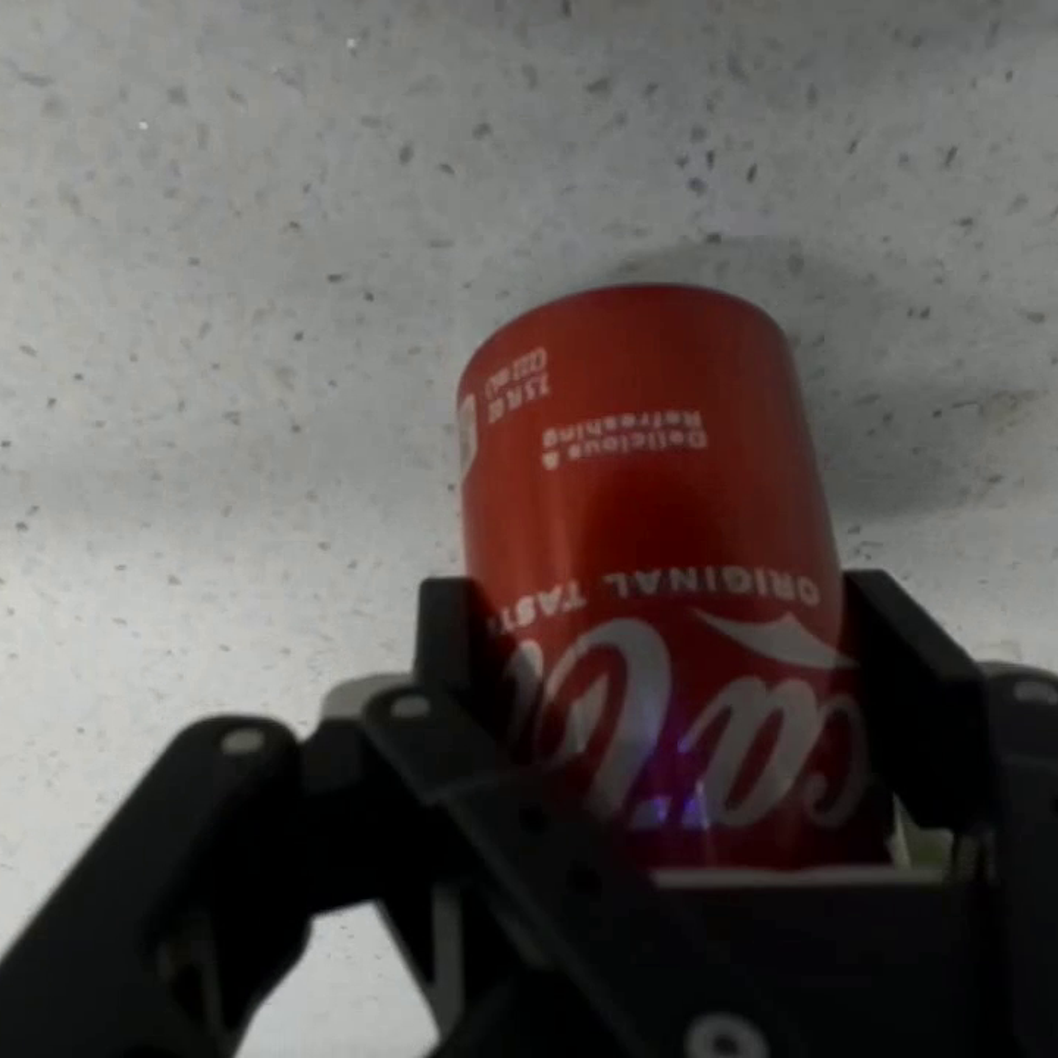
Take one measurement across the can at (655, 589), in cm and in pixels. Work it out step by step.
Real size ≈ 5.0 cm
Endpoints: (491, 621), (836, 555)
Size in pixels = √((836 - 491)² + (621 - 555)²) = 351 px
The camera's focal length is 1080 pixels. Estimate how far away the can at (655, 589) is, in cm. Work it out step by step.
Distance from the camera = focal length × real size / size in pixels = 1080 × 5.0 / 351 = 15.4 cm
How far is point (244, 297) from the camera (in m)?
0.182
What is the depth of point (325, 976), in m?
0.385
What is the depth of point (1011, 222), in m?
0.170
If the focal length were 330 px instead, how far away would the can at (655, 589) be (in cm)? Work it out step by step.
Distance from the camera = focal length × real size / size in pixels = 330 × 5.0 / 351 = 4.7 cm
